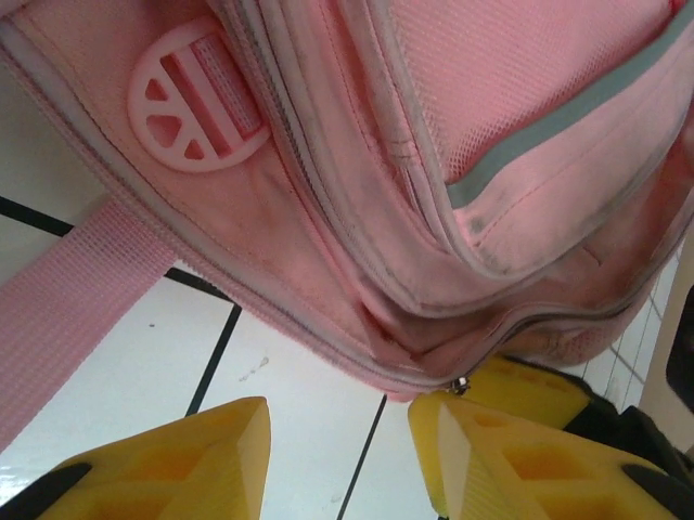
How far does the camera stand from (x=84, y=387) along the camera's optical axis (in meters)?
0.12

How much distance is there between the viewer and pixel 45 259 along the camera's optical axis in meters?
0.11

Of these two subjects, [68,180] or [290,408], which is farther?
[290,408]

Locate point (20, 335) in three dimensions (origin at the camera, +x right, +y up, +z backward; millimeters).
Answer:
(-83, -19, -109)

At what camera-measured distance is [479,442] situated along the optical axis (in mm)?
71

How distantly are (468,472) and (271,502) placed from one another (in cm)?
13.1

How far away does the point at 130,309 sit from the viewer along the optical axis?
0.13 metres

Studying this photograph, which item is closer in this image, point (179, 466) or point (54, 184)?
point (179, 466)

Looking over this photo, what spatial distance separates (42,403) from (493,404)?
0.16 m

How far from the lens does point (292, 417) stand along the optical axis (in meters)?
0.18

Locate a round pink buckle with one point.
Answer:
(195,107)

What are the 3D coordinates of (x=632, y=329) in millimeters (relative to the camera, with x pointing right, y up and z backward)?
(364, -85, -537)

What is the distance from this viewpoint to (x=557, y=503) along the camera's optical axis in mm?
58

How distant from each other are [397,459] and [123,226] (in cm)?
18.5

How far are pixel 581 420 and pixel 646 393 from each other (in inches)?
24.80

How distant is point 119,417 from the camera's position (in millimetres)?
129

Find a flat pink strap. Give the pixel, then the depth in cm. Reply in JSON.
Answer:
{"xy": [65, 315], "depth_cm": 11.5}

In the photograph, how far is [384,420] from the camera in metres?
0.22

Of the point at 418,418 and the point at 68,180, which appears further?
the point at 418,418
